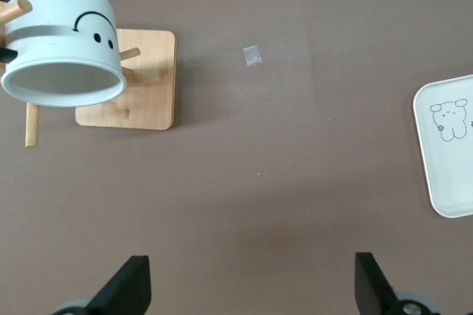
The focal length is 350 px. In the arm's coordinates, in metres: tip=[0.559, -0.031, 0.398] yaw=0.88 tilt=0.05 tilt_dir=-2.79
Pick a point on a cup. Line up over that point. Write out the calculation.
Cup: at (64, 46)
Spot straight below the gripper: (282, 153)
Gap right in the picture ≈ -0.164 m
Gap up in the picture ≈ 0.125 m
Picture right, in the arm's axes = (cos(yaw), sin(yaw)) = (cos(0.88), sin(0.88)) = (0.637, 0.771)
Picture up, in the arm's axes = (-sin(yaw), cos(yaw)) = (-0.771, 0.637)
Move = gap right · picture right + gap up · picture up = -0.164 · (0.637, 0.771) + 0.125 · (-0.771, 0.637) = (-0.201, -0.047) m
Target = tip + move = (0.559, -0.031) + (-0.201, -0.047) = (0.358, -0.078) m
Length of the move = √((-0.201)² + (-0.047)²) = 0.206 m
Lined up before the move (within 0.02 m)? 0.206 ≥ 0.02, so no
